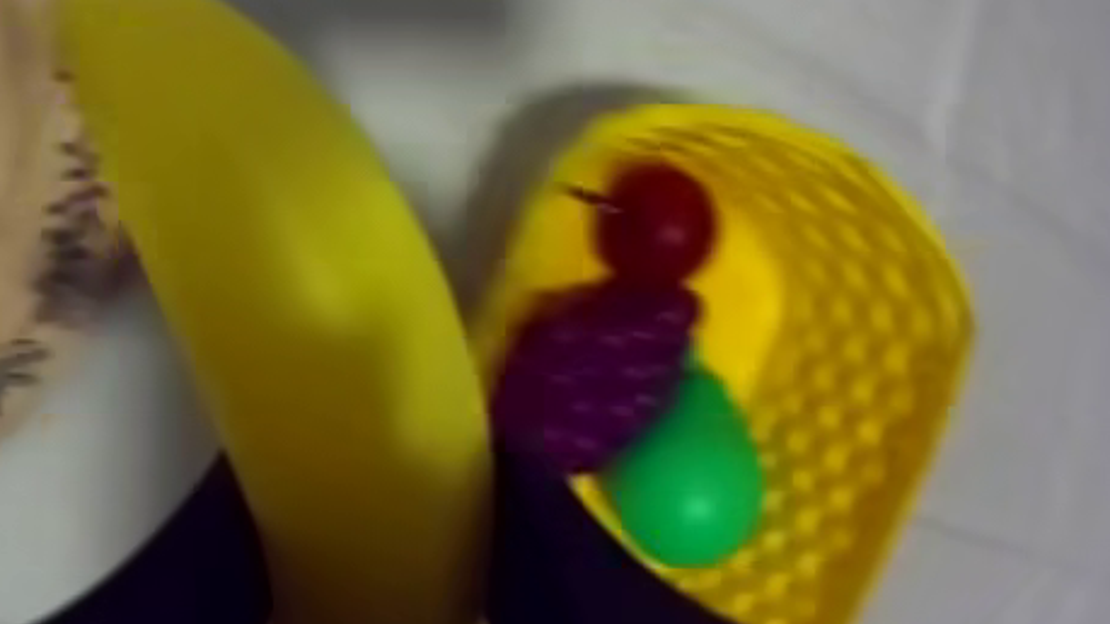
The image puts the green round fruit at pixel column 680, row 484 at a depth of 33.4 cm.
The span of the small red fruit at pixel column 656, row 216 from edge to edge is 4.7 cm.
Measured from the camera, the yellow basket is 35.9 cm away.
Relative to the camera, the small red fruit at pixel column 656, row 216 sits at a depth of 33.6 cm.
